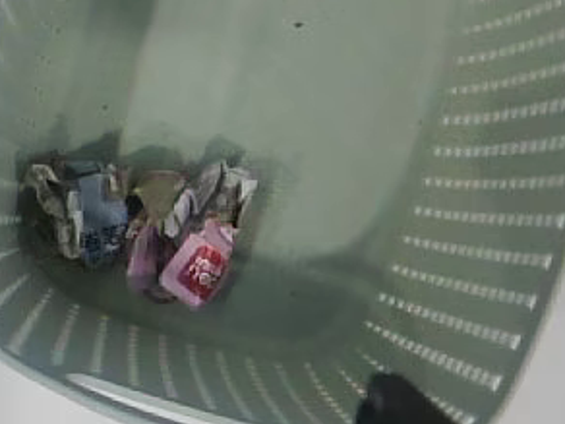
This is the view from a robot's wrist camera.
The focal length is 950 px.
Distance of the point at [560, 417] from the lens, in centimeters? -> 34.7 centimeters
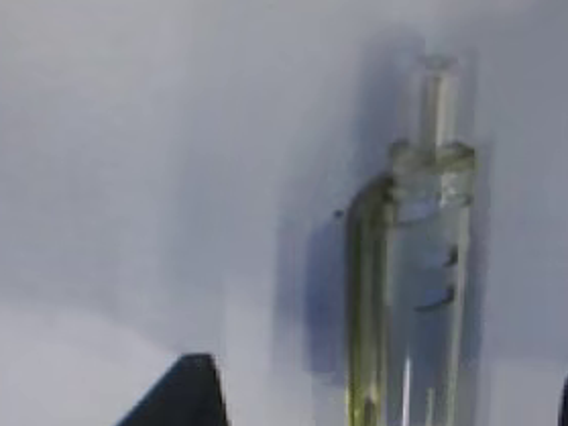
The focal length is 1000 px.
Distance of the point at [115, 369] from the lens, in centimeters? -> 14.4 centimeters
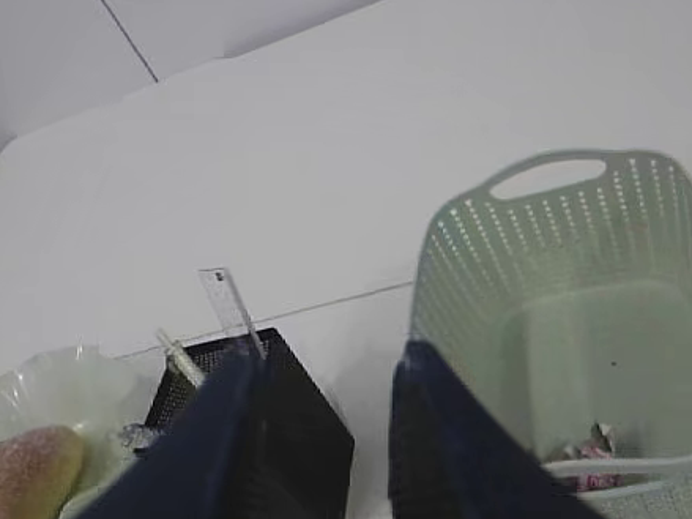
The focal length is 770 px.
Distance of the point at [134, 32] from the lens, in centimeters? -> 113.3 centimeters
